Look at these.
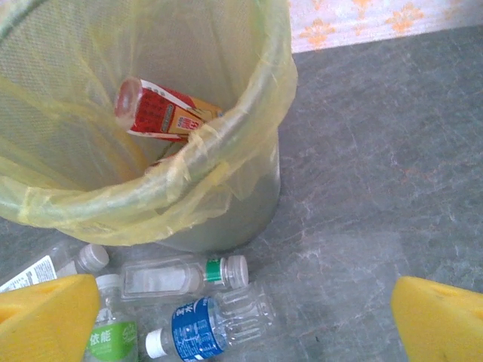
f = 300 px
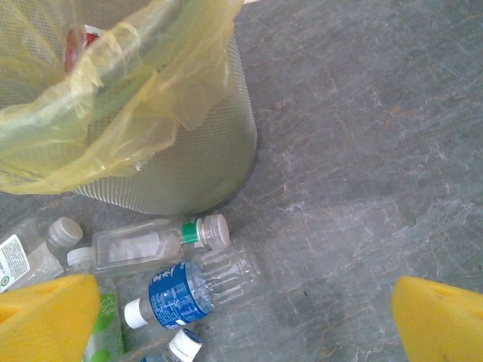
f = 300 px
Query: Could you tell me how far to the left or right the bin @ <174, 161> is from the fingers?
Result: 0.053m to the left to line up with the bin @ <174, 161>.
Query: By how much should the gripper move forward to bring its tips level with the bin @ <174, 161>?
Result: 0.138m along the approach axis.
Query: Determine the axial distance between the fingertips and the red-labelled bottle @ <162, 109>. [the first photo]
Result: Roughly 0.285m.
